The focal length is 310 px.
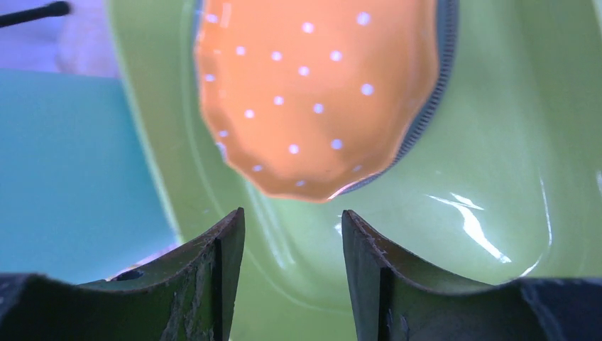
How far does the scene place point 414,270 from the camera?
3.03 inches

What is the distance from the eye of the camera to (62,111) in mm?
227

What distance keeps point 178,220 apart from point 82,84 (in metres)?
0.136

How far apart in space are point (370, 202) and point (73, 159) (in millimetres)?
226

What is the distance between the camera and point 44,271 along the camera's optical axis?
217mm

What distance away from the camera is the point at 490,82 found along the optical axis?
7.00 inches

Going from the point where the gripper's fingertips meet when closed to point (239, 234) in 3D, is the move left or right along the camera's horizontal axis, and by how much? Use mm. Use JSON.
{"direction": "left", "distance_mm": 22}

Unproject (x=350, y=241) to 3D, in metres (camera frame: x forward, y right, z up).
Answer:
(0.124, 0.020, -0.028)

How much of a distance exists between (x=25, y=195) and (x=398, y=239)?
26.4 centimetres

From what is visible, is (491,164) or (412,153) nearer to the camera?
(491,164)

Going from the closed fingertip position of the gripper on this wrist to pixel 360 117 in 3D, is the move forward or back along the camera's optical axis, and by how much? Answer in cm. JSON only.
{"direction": "forward", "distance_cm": 4.7}

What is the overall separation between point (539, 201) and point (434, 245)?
0.070m

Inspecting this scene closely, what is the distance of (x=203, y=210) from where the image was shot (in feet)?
0.900

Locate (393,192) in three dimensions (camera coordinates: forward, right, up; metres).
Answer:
(0.226, 0.068, -0.014)

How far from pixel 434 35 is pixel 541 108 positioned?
0.236 ft

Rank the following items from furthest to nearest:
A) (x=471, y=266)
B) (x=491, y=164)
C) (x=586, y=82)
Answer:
1. (x=471, y=266)
2. (x=491, y=164)
3. (x=586, y=82)

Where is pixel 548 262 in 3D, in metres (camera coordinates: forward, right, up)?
(0.182, 0.148, -0.054)

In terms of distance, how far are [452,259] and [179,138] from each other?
0.240 m

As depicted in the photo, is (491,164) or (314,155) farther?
(314,155)

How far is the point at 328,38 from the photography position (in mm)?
200

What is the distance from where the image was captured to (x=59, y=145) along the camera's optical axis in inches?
8.70

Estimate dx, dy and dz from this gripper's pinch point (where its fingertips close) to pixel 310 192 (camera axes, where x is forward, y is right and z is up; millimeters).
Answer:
(70, 11, 7)

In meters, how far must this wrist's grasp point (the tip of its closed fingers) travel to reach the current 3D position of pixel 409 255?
0.069

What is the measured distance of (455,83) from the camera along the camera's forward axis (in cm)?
18.8

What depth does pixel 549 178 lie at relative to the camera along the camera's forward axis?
170 millimetres

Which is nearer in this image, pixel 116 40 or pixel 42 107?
pixel 42 107

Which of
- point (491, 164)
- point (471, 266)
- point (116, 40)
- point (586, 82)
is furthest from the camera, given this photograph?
point (116, 40)
